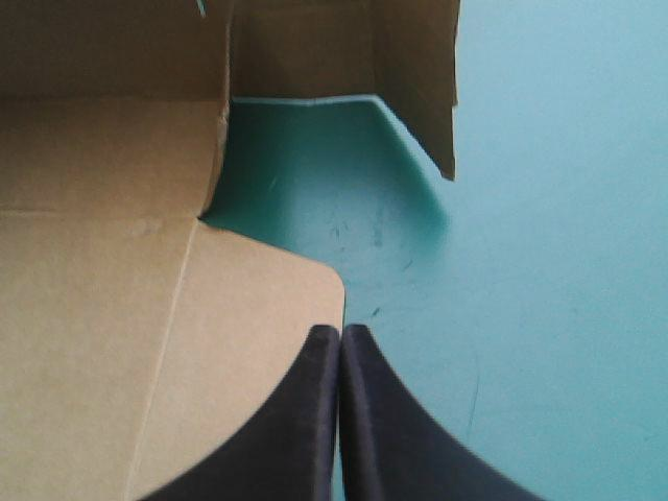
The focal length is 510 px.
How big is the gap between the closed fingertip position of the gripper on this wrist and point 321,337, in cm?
1.6

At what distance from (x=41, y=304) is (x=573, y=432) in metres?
0.284

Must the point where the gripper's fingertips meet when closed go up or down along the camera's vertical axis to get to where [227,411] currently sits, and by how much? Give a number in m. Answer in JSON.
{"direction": "down", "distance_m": 0.059}

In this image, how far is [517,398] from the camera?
24.4 centimetres

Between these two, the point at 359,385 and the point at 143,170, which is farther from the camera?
the point at 143,170

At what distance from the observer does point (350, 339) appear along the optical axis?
0.356ft

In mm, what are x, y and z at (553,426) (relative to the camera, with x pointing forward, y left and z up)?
(237, -101, -91)

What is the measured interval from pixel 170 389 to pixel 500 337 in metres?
0.168

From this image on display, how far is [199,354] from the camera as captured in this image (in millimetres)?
270

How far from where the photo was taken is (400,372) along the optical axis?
256 mm

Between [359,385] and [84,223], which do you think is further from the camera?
[84,223]

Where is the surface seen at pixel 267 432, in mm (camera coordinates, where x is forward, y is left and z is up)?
(75, 9, -30)

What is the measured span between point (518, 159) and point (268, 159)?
0.495 ft

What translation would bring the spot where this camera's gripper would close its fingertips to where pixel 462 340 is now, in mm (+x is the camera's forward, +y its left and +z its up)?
(137, -64, -25)

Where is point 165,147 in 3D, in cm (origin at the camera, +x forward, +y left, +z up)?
(33.8, 10.9, 5.1)

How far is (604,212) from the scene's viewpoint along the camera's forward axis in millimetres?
281

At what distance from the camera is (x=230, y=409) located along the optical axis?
25.4 centimetres

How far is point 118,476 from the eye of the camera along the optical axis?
0.246m

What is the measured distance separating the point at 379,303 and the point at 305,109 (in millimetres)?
145

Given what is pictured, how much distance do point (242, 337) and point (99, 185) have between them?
14.3 centimetres

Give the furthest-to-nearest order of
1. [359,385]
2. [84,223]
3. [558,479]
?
[84,223], [558,479], [359,385]

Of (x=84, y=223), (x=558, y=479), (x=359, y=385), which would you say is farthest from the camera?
(x=84, y=223)

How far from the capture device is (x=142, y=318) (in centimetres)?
28.3

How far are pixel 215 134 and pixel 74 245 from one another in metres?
0.109

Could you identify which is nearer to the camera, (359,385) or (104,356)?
(359,385)

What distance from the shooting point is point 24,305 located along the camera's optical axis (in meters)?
0.295

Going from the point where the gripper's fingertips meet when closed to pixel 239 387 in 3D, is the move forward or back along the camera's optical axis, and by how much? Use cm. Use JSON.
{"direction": "forward", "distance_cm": 13.6}
